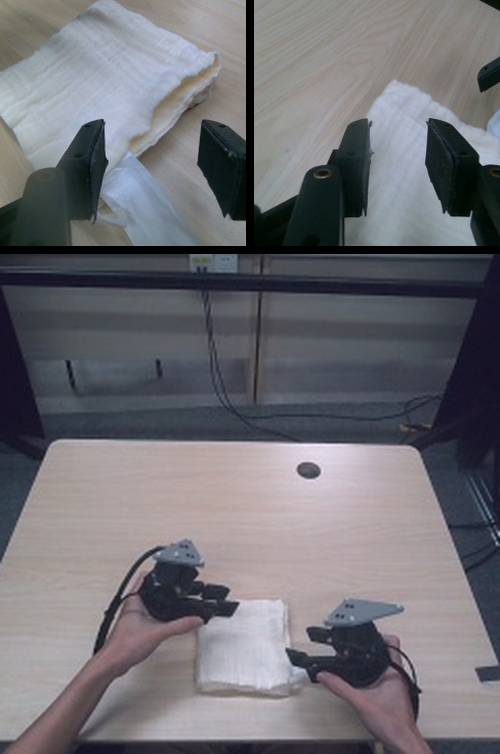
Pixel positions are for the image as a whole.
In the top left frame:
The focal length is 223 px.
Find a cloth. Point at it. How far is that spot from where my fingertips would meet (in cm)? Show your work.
Where the fingertips would meet: at (150, 139), depth ≈ 11.2 cm
Cloth: at (111, 81), depth ≈ 17.4 cm
Forward = object depth − fingertip depth = 17.4 − 11.2 = 6.2 cm
Right of the fingertips ≈ -2.5 cm
Down from the fingertips ≈ -4.1 cm
Straight-line distance = √(forward² + right² + down²) = √(6.2² + (-2.5)² + (-4.1)²) = 7.8 cm
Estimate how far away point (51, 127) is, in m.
0.17
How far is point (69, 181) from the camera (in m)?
0.07
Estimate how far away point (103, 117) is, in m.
0.16
